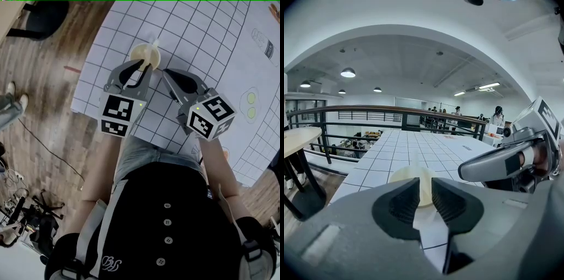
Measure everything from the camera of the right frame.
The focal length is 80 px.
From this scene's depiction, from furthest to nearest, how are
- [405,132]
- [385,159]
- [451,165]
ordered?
[405,132] > [451,165] > [385,159]

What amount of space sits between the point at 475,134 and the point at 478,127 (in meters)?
0.168

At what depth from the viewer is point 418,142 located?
0.523 m

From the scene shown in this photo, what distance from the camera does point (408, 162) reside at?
30.4cm

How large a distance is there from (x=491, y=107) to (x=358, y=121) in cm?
930.1

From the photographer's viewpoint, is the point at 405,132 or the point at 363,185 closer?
the point at 363,185

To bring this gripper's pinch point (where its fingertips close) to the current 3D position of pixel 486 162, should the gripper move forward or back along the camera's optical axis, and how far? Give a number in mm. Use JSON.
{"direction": "back", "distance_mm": 23}

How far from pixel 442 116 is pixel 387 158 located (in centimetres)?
88.5

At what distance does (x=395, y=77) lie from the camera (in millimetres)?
4462

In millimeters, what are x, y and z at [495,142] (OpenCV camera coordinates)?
(1235, 56, 1156)

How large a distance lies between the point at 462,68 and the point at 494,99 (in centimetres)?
262.6

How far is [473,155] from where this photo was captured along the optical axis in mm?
454

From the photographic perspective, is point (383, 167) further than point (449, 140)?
No

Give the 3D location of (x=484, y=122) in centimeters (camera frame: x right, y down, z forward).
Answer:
(101.0, -28.3, 117.1)

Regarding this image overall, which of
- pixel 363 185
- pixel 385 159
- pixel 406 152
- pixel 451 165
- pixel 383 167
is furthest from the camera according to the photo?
pixel 406 152

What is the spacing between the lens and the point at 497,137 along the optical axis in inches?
53.20

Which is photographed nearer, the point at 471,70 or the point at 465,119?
the point at 465,119

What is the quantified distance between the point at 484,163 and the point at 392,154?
332 mm

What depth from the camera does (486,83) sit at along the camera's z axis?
3.321 meters

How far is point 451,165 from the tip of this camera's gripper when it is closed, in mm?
249

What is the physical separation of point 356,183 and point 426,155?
0.291 m

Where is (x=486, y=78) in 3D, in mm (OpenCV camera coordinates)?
(3096, -3061, 2938)

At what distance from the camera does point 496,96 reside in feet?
11.489

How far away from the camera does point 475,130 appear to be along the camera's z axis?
4.605 feet

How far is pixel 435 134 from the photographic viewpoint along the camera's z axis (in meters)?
0.844

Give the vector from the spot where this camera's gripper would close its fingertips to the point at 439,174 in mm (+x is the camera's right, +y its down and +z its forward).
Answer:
(43, 63, 153)

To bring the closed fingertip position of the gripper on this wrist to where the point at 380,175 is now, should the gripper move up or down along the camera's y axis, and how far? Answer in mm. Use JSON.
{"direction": "down", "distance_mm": 52}
